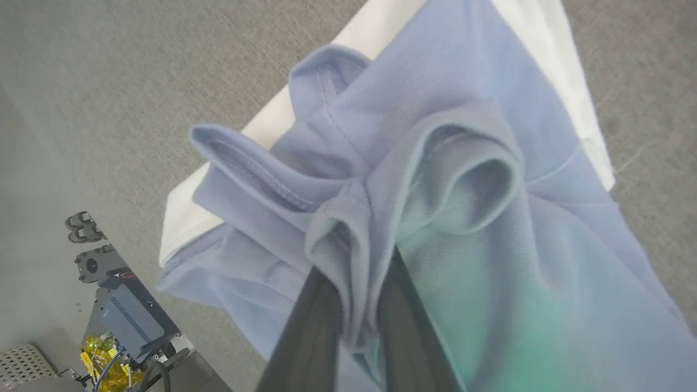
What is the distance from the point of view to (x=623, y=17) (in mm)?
101

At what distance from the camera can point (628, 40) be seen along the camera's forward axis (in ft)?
0.326

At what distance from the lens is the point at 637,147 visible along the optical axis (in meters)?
0.100

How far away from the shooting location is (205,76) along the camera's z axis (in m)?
0.150

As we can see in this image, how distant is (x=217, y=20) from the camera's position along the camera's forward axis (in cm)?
14.7

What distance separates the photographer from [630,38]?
10.0 cm

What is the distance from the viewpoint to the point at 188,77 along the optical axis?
15.4 centimetres

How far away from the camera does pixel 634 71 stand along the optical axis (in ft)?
0.327
